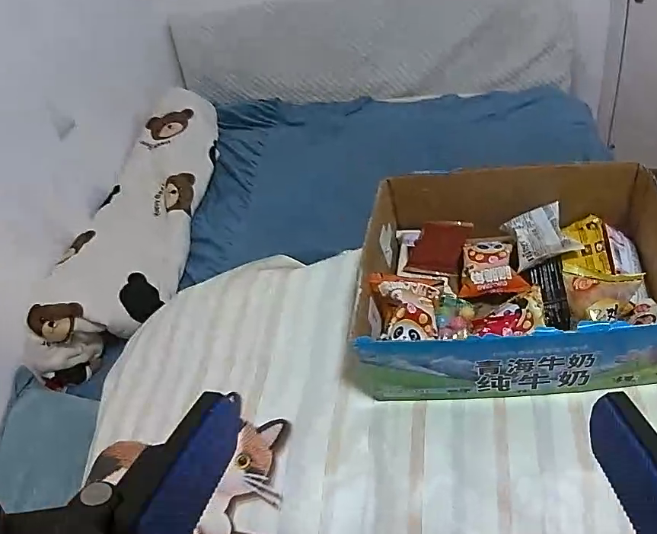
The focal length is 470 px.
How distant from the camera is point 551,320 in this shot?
0.456 m

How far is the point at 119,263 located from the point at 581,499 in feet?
3.452

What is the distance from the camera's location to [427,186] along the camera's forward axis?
567 millimetres

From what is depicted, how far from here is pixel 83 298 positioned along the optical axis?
0.929 m

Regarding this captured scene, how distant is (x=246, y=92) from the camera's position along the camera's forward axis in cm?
170.8

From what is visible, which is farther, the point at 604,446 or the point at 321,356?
the point at 321,356

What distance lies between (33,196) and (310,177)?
31.07 inches

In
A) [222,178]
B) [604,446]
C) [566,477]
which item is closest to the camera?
[604,446]

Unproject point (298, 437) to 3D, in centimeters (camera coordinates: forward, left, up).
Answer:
(44.5, 3.4, -16.8)

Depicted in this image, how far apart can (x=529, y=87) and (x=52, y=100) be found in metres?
1.588

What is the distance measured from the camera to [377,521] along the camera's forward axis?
376mm

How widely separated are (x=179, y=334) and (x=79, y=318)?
46.4 cm

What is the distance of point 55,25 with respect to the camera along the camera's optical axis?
39.14 inches

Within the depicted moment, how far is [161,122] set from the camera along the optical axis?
4.696 feet

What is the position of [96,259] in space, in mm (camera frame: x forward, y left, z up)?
(1053, 573, 16)

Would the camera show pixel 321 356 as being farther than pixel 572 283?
Yes

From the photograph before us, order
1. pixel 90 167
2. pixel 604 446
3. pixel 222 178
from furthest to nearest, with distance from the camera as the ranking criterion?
1. pixel 222 178
2. pixel 90 167
3. pixel 604 446

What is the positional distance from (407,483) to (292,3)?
1563 millimetres

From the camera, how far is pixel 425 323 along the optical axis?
1.527ft

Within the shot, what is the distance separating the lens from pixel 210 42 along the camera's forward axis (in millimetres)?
1582

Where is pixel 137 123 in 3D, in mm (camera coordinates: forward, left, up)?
(1426, 650, 463)

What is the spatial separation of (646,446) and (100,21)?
1558 mm

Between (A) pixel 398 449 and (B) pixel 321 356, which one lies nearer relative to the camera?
(A) pixel 398 449
